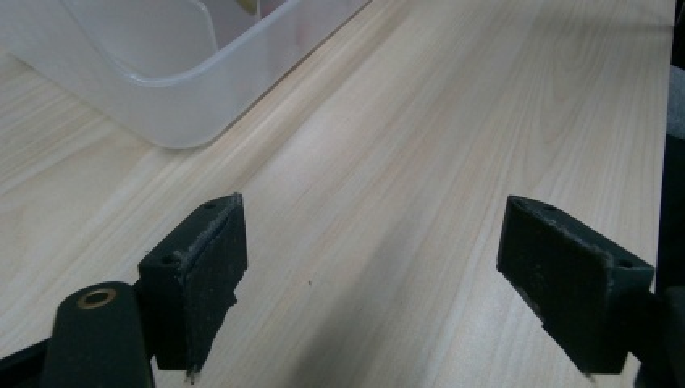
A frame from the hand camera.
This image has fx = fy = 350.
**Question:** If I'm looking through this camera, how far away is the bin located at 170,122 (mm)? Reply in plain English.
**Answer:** The camera depth at the bin located at 170,122 is 140 millimeters.

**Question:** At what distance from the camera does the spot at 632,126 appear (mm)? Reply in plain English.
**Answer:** Measured from the camera, the spot at 632,126 is 221 millimeters away.

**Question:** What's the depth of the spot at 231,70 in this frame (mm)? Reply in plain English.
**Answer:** The range from the camera to the spot at 231,70 is 142 millimeters.

